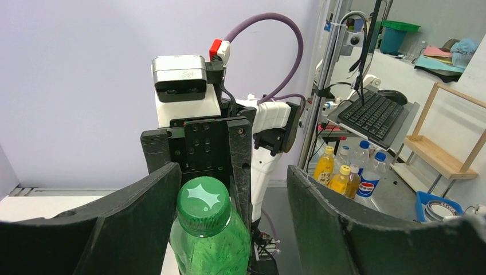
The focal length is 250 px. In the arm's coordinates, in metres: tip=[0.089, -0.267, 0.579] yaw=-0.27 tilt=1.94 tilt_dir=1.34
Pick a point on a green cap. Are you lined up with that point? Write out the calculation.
Green cap: at (203, 197)
Going straight down, the gripper lands at: (229, 211)
Gap right in the image: about -0.015 m
Gap up in the image: about -0.020 m, ignoring height (the point only appears above the landing spot because of the viewpoint)
Image right, in the arm's axes = (cos(yaw), sin(yaw)) = (cos(-0.27), sin(-0.27)) = (0.964, -0.267)
Image up, in the arm's axes = (-sin(yaw), cos(yaw)) = (0.267, 0.964)
Move = gap right * image right + gap up * image up = -0.015 * (0.964, -0.267) + (-0.020) * (0.267, 0.964) = (-0.020, -0.015) m
Target = tip + move = (0.089, -0.267) + (-0.020, -0.015) = (0.069, -0.282) m
Length of the move = sqrt((-0.020)^2 + (-0.015)^2) = 0.025 m
Lined up (within 0.02 m)? 0.025 >= 0.02, so no
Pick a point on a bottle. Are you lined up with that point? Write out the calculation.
Bottle: at (210, 234)
Going straight down, the gripper lands at: (229, 211)
Gap right in the image: about -0.011 m
Gap up in the image: about -0.026 m
Image right, in the arm's axes = (cos(yaw), sin(yaw)) = (cos(-0.27), sin(-0.27)) = (0.964, -0.267)
Image up, in the arm's axes = (-sin(yaw), cos(yaw)) = (0.267, 0.964)
Move = gap right * image right + gap up * image up = -0.011 * (0.964, -0.267) + (-0.026) * (0.267, 0.964) = (-0.018, -0.022) m
Target = tip + move = (0.089, -0.267) + (-0.018, -0.022) = (0.071, -0.289) m
Length of the move = sqrt((-0.018)^2 + (-0.022)^2) = 0.028 m
Lined up (within 0.02 m)? 0.028 >= 0.02, so no
